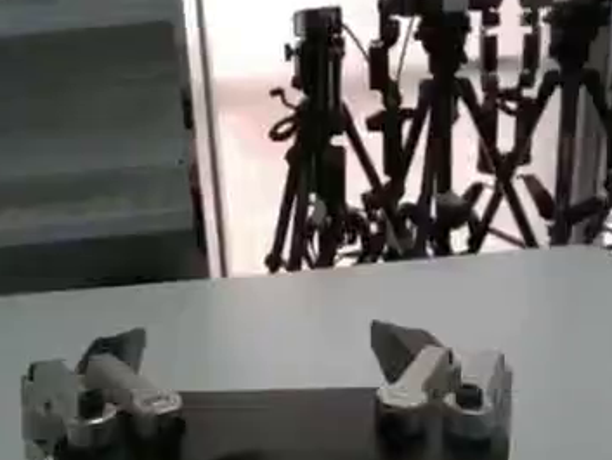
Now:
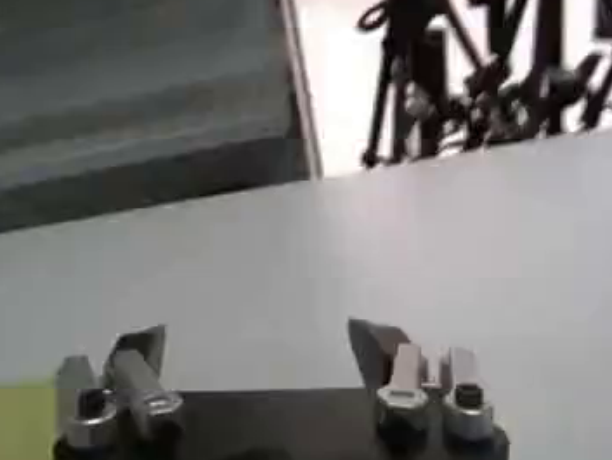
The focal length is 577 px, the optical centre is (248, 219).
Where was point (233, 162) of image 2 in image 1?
[138, 252]
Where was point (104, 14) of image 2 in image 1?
[24, 95]
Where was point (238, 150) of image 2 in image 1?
[144, 241]
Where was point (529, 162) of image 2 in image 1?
[393, 283]
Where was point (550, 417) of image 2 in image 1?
out of view
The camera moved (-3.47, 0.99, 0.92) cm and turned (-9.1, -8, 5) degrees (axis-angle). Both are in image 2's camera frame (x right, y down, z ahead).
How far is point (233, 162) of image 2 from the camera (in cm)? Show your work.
Match in image 1: (138, 252)
Lens distortion: small
With the camera's turn undone = (138, 252) rotated by (9.1, 8, -5) degrees = (219, 166)
Parallax in x = 219 - 233 = -14 px
Pixels from centre = 219 - 248 = -29 px
Depth = (focal length * move right - pixels from centre * move ahead) / parallax = (577 * (-3.47) - (-29) * 0.92) / (-14) = (-2002.19 - (-26.68)) / (-14) = -1975.51 / (-14) = 141.1 cm
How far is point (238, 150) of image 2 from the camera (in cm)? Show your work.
Match in image 1: (144, 241)
Lens distortion: small
With the camera's turn undone = (144, 241) rotated by (9.1, 8, -5) degrees = (224, 155)
Parallax in x = 224 - 238 = -14 px
Pixels from centre = 224 - 248 = -24 px
Depth = (focal length * move right - pixels from centre * move ahead) / parallax = (577 * (-3.47) - (-24) * 0.92) / (-14) = (-2002.19 - (-22.08)) / (-14) = -1980.11 / (-14) = 141.4 cm
